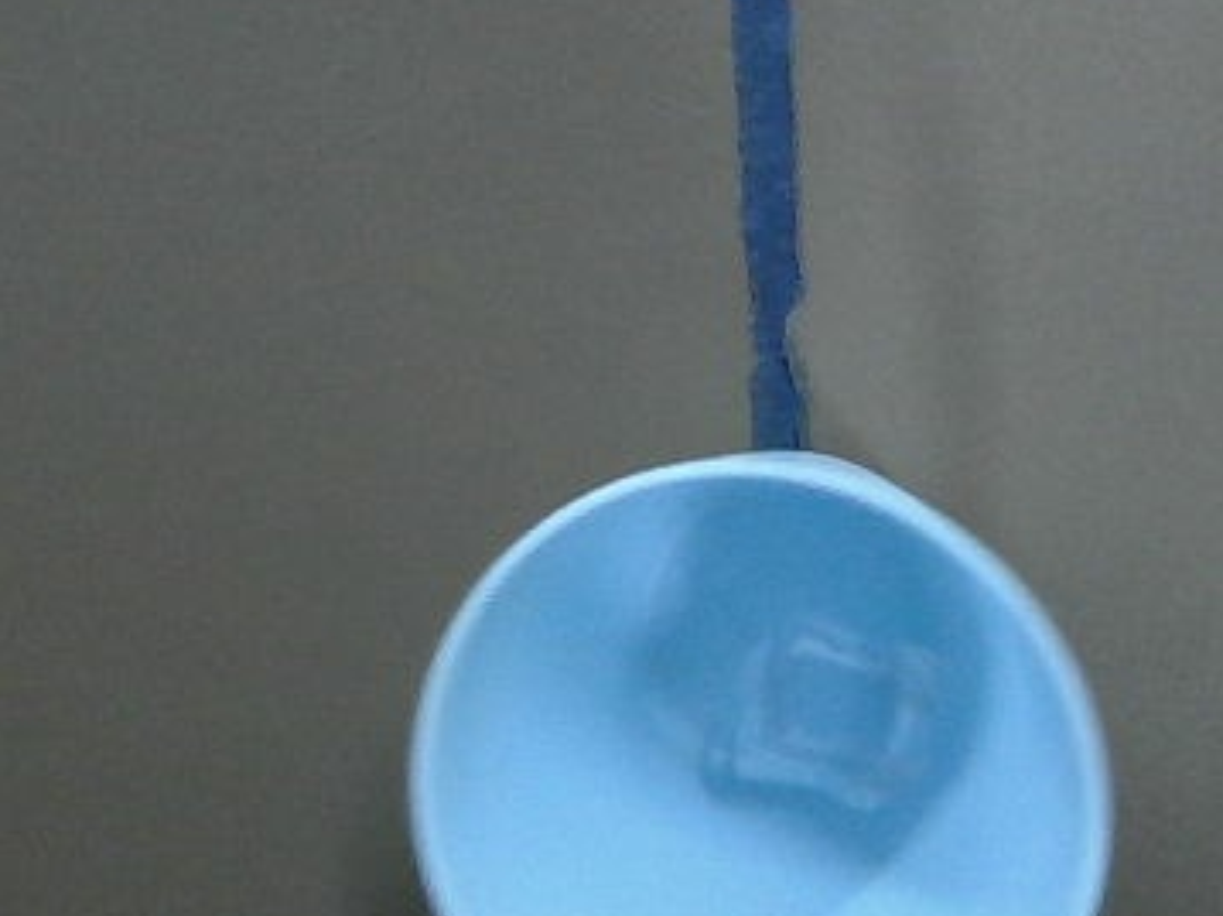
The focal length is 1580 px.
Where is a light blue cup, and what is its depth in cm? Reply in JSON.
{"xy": [760, 794], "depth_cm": 24.3}
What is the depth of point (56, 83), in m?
0.259
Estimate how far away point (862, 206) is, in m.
0.256
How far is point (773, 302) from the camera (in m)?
0.257
